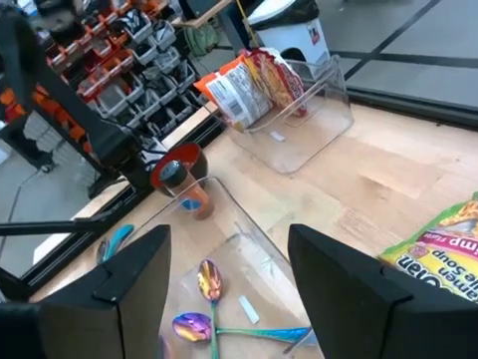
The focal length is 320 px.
In this image, the depth of the black cap is roughly 49.7 centimetres.
